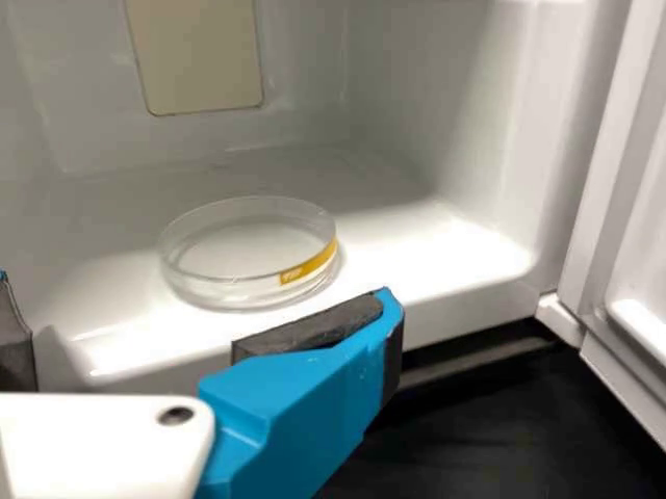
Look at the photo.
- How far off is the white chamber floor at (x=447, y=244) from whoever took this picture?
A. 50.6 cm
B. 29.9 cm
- B
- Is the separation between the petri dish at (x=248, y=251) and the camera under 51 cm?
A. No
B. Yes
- B
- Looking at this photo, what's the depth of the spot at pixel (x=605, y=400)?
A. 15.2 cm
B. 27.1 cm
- B
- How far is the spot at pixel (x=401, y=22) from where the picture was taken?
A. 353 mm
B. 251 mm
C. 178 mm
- A
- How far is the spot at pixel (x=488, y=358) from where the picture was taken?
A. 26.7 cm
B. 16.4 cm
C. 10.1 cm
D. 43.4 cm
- A
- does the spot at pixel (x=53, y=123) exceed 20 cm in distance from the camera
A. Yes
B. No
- A
